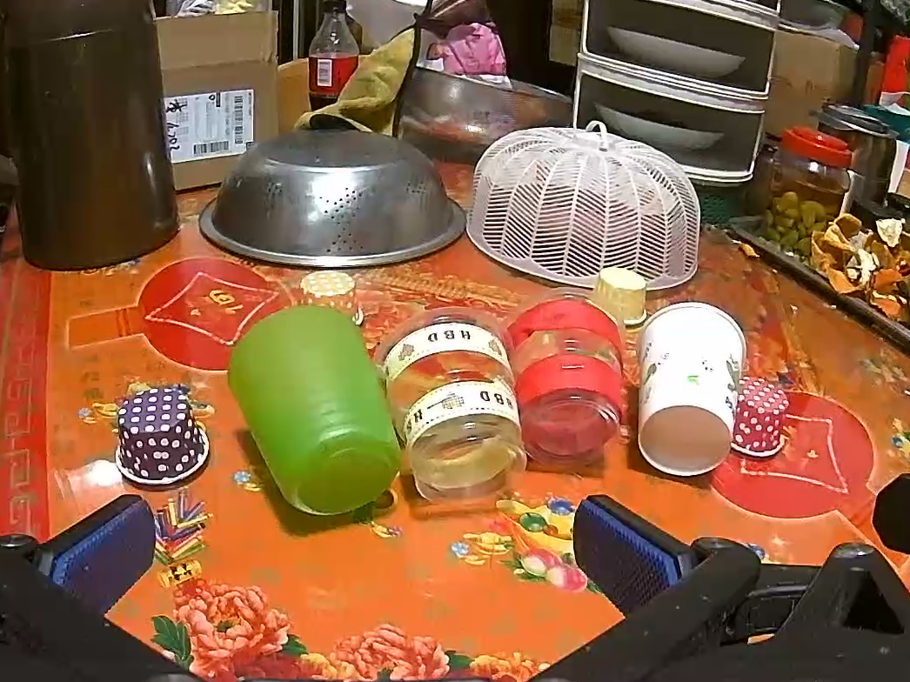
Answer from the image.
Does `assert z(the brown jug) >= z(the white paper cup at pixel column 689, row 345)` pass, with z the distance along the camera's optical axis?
yes
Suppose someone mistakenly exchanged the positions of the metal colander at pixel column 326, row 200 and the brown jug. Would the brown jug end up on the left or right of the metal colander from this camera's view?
right
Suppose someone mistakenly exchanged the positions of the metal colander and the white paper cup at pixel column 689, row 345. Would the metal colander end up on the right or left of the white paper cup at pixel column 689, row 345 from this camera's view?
right
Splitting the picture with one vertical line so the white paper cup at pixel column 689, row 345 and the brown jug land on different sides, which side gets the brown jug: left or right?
left
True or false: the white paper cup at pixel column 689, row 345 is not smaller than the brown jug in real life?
false
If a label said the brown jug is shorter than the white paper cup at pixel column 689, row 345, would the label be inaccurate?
yes
